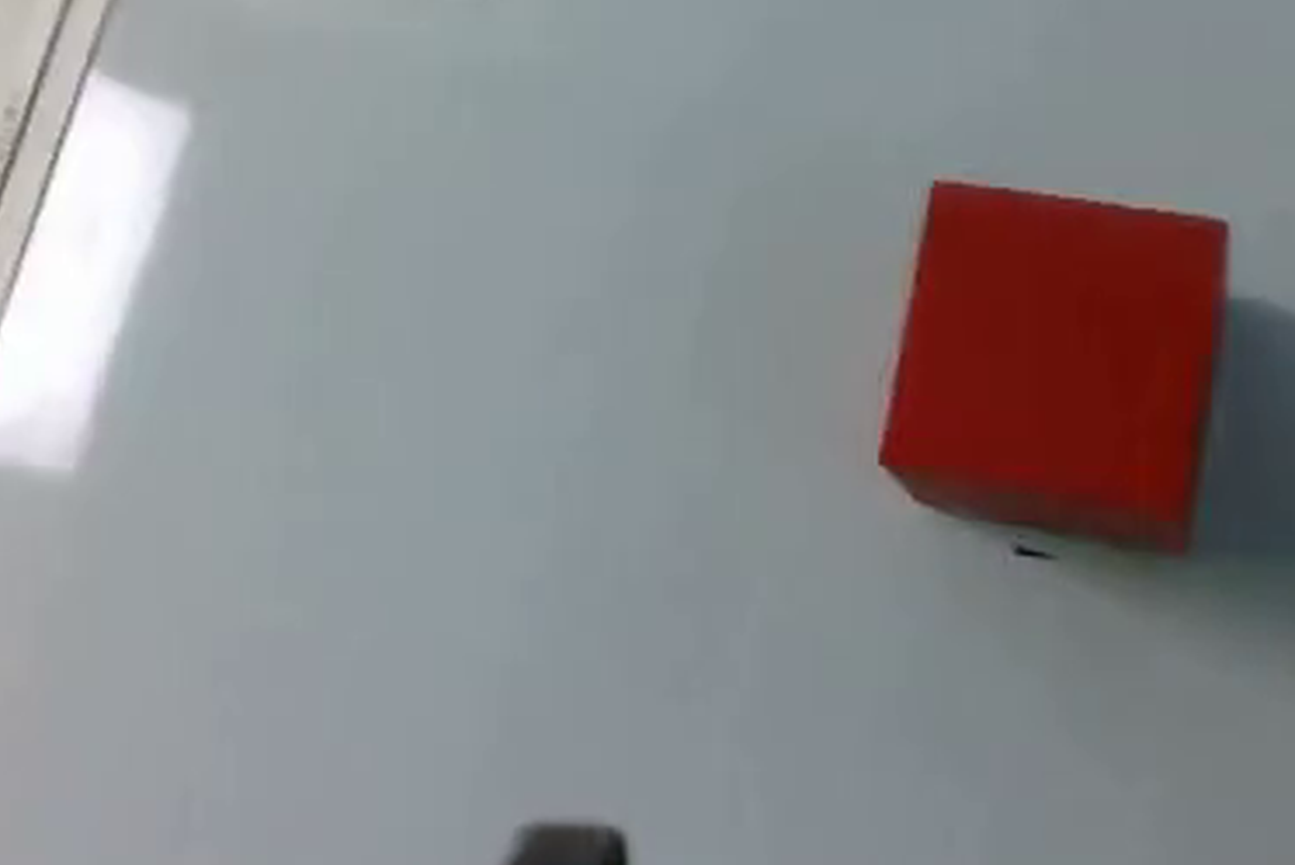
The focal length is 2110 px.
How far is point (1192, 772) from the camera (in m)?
0.369
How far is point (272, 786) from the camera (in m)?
0.411
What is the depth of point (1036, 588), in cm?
38.2
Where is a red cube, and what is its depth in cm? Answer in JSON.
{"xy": [1064, 328], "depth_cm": 33.7}
